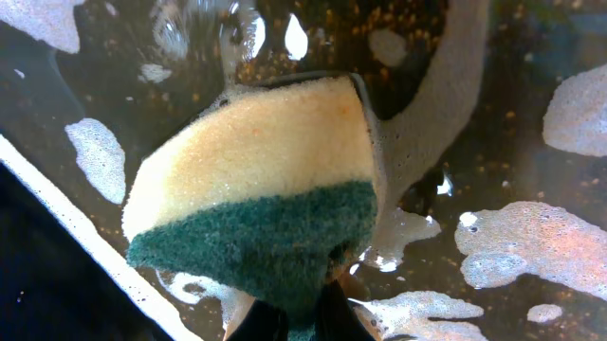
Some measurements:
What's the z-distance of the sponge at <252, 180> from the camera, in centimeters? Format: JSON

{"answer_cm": 7.6}

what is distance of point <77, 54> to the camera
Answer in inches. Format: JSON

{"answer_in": 2.8}

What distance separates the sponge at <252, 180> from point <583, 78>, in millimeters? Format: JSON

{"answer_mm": 73}

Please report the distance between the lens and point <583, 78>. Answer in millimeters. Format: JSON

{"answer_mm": 61}

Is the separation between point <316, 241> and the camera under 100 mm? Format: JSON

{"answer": true}

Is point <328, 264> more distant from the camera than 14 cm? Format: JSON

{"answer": false}

